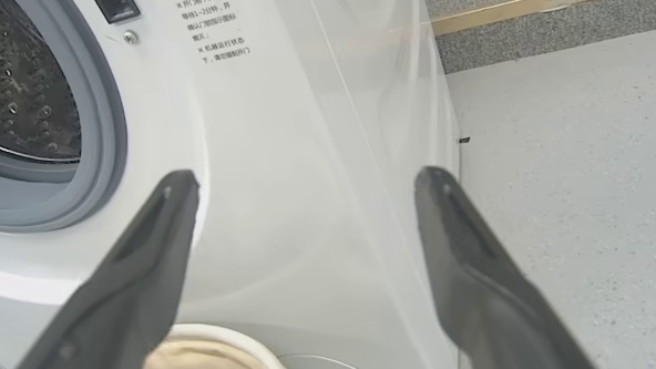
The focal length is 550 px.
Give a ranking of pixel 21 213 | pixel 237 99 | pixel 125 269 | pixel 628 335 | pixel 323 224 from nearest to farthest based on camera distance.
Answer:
pixel 125 269 < pixel 237 99 < pixel 323 224 < pixel 21 213 < pixel 628 335

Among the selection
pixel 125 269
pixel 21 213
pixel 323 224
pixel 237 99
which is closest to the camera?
pixel 125 269

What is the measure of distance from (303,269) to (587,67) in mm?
704

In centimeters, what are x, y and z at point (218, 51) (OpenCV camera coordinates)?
(-6.1, -7.3, 29.6)

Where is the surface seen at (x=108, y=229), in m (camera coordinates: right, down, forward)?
(-0.191, 0.039, 0.476)

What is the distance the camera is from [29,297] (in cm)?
54.4

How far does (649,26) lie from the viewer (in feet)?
2.974

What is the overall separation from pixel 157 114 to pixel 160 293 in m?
0.299

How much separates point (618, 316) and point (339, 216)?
37.9 centimetres

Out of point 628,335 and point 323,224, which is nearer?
point 323,224

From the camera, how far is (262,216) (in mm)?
386

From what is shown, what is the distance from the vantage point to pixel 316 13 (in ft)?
1.049

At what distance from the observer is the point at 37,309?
1.808 feet

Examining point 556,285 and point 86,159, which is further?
point 556,285

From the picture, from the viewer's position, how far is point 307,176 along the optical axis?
0.351 m

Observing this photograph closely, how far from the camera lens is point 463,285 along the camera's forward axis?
0.286ft

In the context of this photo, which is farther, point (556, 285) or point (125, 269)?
point (556, 285)

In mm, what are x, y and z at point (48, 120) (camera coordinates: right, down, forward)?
(-277, -62, 527)

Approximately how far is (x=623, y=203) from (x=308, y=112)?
1.726ft

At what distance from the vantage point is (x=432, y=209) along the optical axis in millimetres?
99

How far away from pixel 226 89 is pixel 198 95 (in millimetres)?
20

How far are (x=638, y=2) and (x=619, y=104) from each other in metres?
0.209

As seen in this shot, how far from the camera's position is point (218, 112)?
328mm
